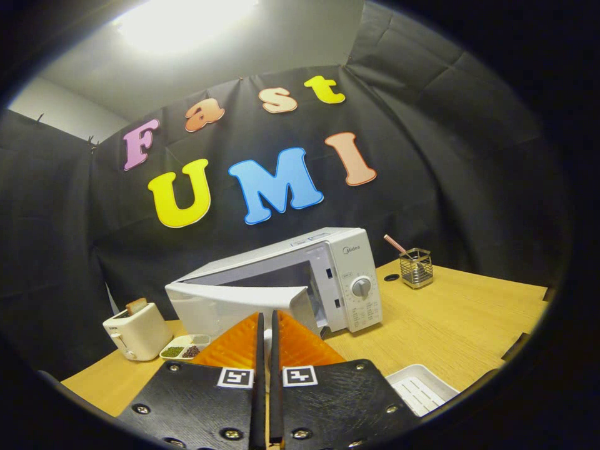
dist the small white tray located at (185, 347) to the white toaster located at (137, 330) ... 15 centimeters.
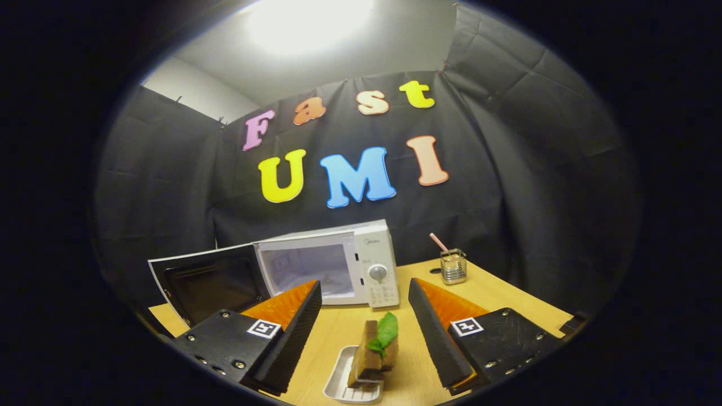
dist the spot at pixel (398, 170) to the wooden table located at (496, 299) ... 73 centimeters.
